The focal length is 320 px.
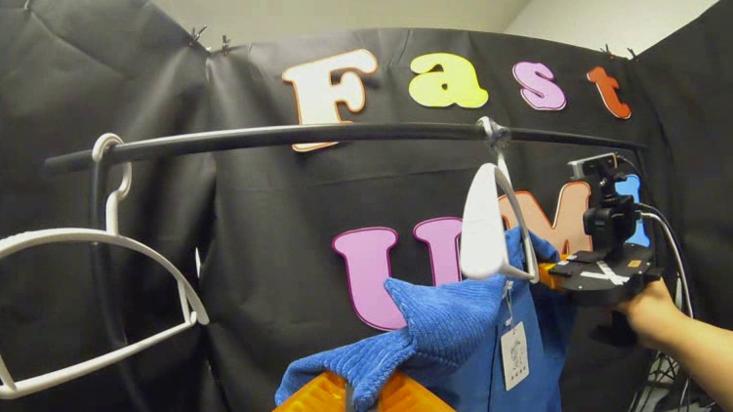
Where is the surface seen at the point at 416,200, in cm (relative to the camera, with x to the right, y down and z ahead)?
(11.3, -1.4, 70.2)

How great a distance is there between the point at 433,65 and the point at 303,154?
18.96 inches

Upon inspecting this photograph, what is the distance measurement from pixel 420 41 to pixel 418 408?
1.025m

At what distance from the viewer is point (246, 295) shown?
626mm

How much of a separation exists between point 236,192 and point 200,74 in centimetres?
44.7

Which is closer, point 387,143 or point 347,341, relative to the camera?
point 347,341

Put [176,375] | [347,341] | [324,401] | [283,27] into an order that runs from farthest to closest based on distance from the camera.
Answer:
1. [283,27]
2. [347,341]
3. [176,375]
4. [324,401]

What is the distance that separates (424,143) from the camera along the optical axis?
28.94 inches

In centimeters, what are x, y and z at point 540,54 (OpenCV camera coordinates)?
(62.2, -62.1, 86.6)

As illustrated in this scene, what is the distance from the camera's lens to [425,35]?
2.820 ft

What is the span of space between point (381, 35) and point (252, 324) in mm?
988

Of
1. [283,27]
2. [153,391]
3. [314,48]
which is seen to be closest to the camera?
[153,391]

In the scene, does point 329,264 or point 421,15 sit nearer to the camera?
point 329,264

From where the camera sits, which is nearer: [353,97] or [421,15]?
[353,97]

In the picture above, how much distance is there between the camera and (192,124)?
676mm

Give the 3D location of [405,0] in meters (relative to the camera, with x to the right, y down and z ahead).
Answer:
(0.261, -1.519, 1.603)

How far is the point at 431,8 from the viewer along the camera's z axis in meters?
1.684

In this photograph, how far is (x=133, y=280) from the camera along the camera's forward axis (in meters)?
0.412

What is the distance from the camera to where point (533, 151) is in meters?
0.745

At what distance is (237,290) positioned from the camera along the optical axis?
627 mm

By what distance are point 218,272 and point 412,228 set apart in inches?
17.86

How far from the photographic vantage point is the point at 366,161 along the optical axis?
72.3cm

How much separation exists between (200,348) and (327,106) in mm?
725
